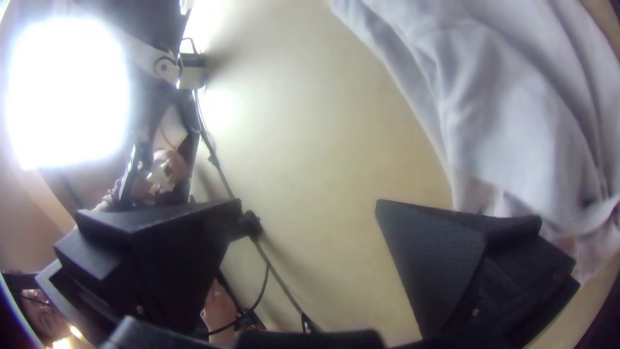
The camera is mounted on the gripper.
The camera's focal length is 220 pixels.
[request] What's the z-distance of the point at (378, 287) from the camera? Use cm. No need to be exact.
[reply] about 20 cm
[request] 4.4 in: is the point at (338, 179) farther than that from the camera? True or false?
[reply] true
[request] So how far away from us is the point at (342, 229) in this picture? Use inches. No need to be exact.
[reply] about 9 in
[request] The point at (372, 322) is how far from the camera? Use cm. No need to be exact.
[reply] about 21 cm
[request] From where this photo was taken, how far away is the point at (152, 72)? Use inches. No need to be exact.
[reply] about 13 in
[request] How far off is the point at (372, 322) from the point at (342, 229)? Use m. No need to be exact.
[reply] about 0.14 m
